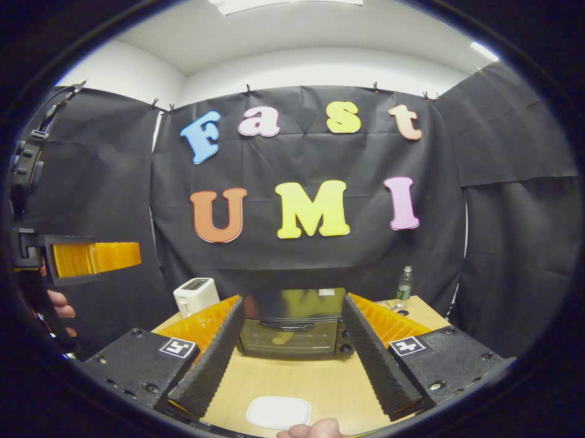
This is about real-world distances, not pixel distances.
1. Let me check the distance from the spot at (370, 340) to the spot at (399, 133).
116.9 centimetres
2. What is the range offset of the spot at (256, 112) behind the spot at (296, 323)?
49.9 centimetres
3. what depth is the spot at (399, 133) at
88.6 centimetres
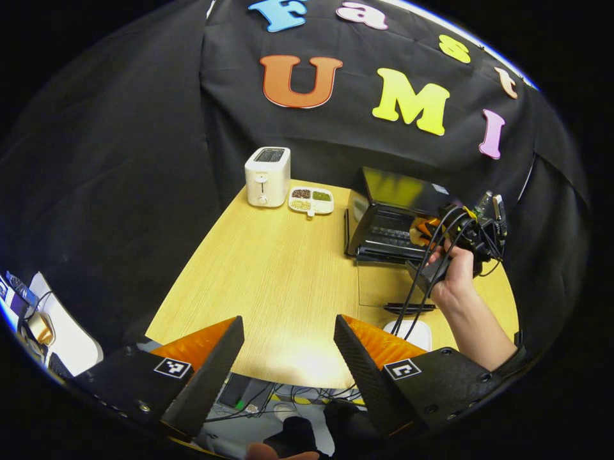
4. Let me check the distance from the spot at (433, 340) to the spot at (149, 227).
99.3 centimetres
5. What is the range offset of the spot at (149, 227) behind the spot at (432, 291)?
39.0 centimetres
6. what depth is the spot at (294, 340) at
33.7 centimetres
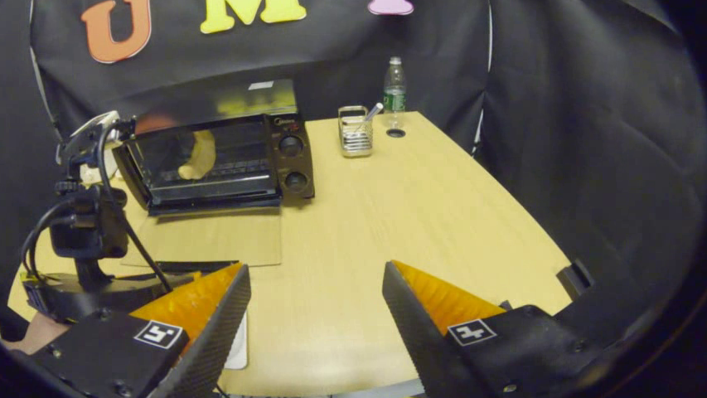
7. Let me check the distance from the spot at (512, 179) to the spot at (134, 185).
119.4 centimetres
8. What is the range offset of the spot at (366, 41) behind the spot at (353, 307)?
40.9 centimetres
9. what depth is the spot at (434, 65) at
84.5 centimetres
